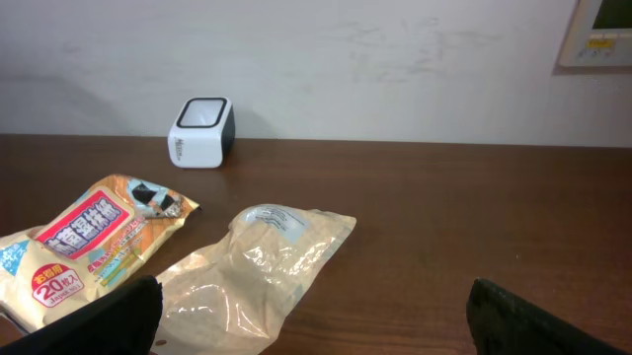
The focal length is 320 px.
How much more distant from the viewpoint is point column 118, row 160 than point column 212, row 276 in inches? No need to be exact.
Approximately 12 inches

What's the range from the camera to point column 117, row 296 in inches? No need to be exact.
Approximately 3 inches

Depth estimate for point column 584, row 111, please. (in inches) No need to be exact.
Approximately 22 inches

